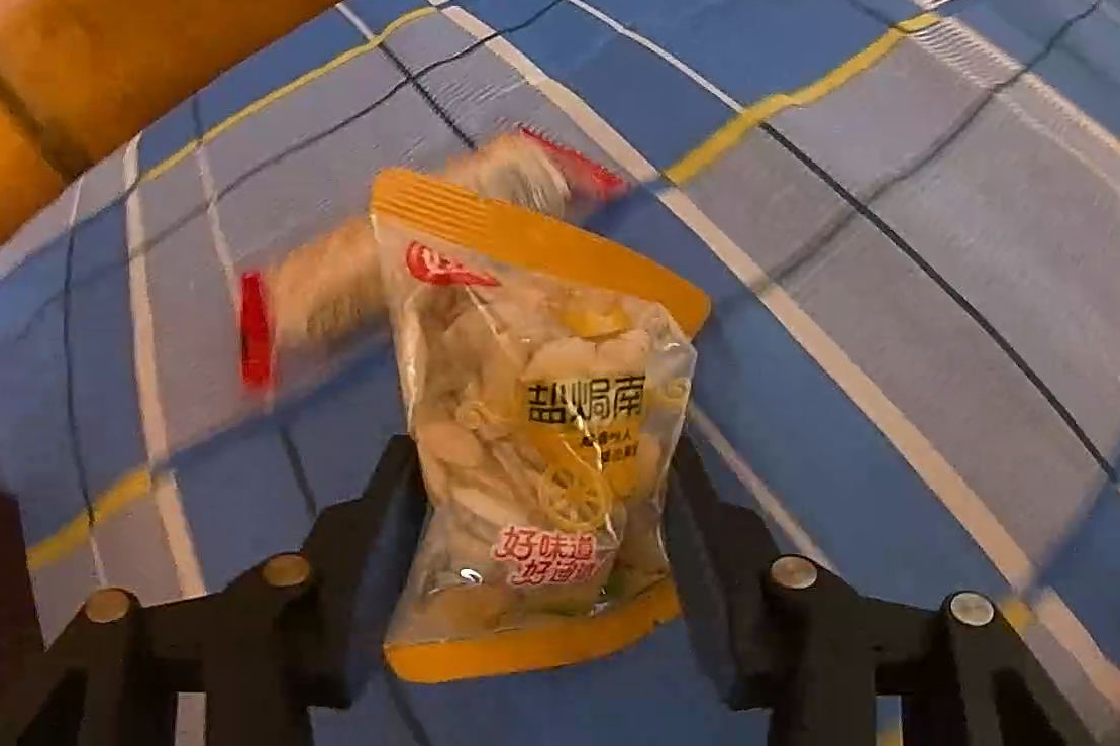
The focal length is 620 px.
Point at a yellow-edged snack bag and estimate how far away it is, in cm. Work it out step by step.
Pixel: (544, 347)
Opposite edges: (409, 426), (683, 416)
Size in the image = √((683 - 409)² + (426 - 416)²) = 274 px
Physical size ≈ 4.9 cm
Depth = focal length · physical size / size in the image = 620 · 4.9 / 274 = 11.1 cm
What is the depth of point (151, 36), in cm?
28.1
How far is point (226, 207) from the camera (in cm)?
22.0
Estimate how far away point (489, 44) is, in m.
0.24
